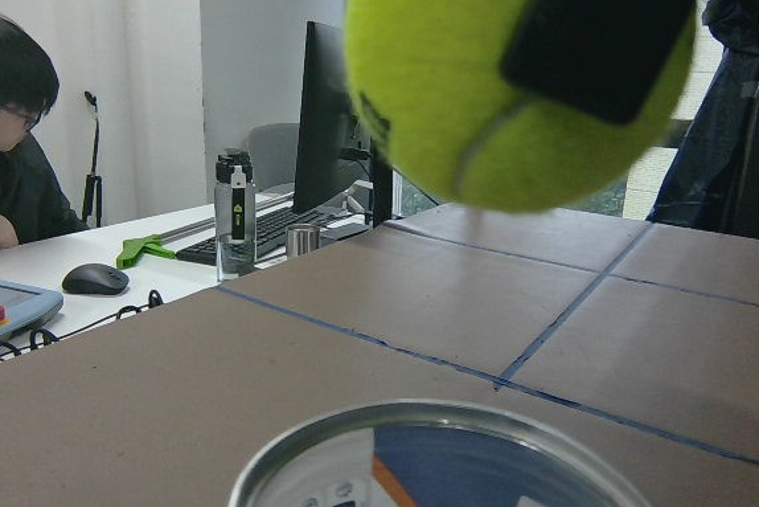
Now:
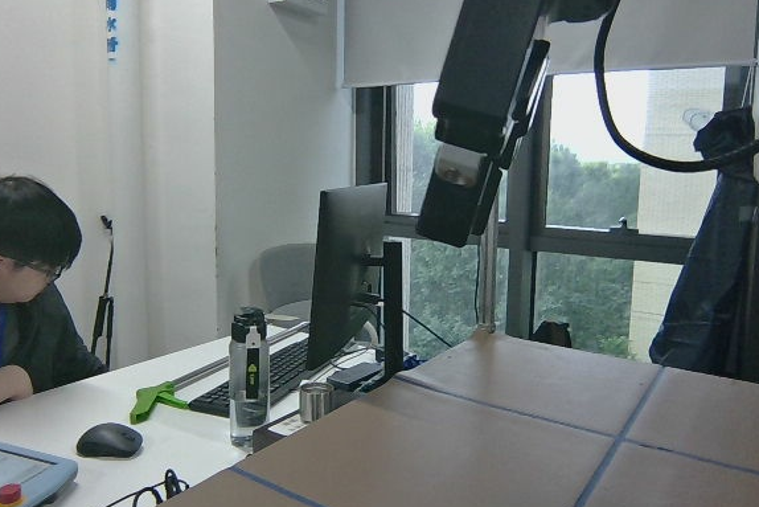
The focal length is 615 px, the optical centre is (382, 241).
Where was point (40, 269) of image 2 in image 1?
[17, 113]
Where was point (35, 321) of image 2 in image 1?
[16, 172]
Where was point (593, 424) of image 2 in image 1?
[578, 262]
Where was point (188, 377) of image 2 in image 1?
[175, 233]
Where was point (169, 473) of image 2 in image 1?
[154, 294]
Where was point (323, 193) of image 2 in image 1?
[309, 25]
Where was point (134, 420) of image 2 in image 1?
[120, 265]
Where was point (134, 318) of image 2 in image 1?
[123, 196]
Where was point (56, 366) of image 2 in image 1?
[42, 224]
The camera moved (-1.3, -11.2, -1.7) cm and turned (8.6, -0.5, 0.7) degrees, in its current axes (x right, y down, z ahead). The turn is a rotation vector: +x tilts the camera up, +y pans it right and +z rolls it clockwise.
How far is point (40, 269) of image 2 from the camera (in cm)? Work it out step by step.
Same point in image 1: (17, 113)
Lens distortion: small
Corrected for the turn = (17, 113) rotated by (-8.6, 0.5, -0.7) degrees = (30, 212)
Disparity in y = 212 - 269 = -57 px
Pixels from centre = 212 - 241 = -29 px
Depth = (focal length * move down - pixels from centre * move ahead) / disparity = (615 * (-11.2) - (-29) * (-1.7)) / (-57) = (-6888 - 49.3) / (-57) = -6937.3 / (-57) = 121.7 cm
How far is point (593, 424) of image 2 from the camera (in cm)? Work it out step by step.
Same point in image 1: (578, 262)
Lens distortion: small
Corrected for the turn = (578, 262) rotated by (-8.6, 0.5, -0.7) degrees = (588, 353)
Disparity in y = 353 - 424 = -71 px
Pixels from centre = 353 - 241 = 112 px
Depth = (focal length * move down - pixels from centre * move ahead) / disparity = (615 * (-11.2) - 112 * (-1.7)) / (-71) = (-6888 - (-190.4)) / (-71) = -6697.6 / (-71) = 94.3 cm
